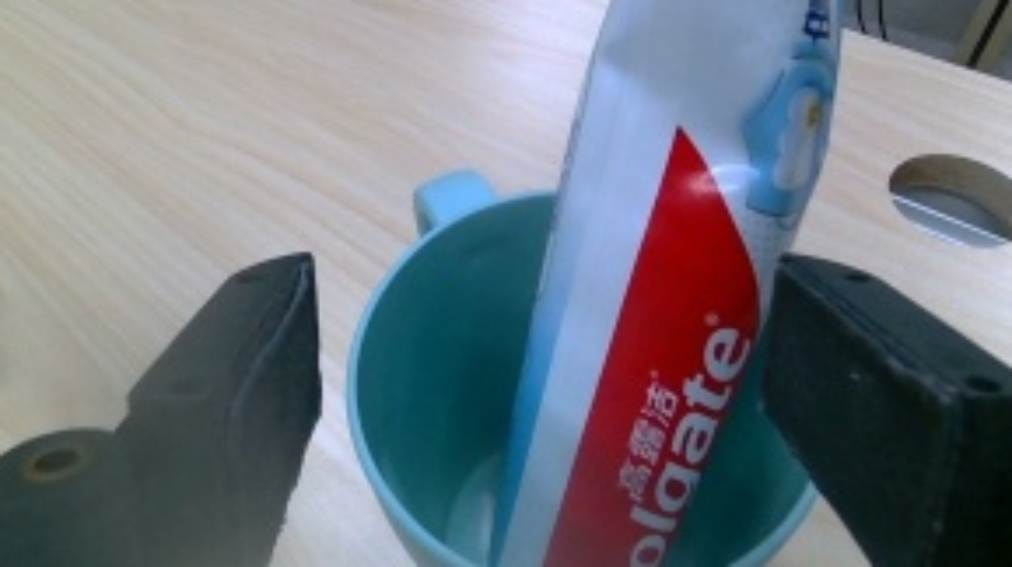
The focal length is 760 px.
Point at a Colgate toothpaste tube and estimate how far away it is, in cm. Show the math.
Pixel: (705, 110)
Endpoints: (561, 184), (790, 235)
Span in the image = √((790 − 561)² + (235 − 184)²) = 235 px
Real span ≈ 4.1 cm
Depth = focal length × real span / span in the image = 760 × 4.1 / 235 = 13.3 cm
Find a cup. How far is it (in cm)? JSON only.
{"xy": [442, 330], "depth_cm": 17.5}
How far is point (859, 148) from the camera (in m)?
0.315
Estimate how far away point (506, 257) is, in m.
0.174
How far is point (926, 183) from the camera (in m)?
0.315
